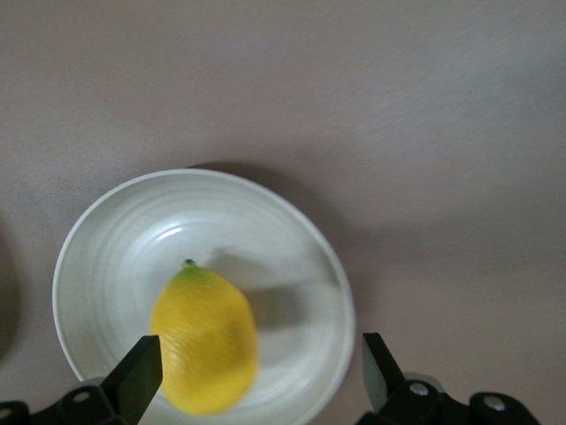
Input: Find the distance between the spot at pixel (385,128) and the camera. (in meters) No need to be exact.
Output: ~0.21 meters
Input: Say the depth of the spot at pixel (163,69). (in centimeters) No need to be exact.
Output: ~21 centimeters
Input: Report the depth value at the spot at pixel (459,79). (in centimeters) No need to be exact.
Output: ~20 centimeters
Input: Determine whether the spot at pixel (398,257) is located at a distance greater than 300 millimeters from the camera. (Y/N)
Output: N
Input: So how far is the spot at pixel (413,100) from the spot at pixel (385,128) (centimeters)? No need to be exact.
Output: ~2 centimeters
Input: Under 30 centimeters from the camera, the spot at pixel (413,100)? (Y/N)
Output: Y
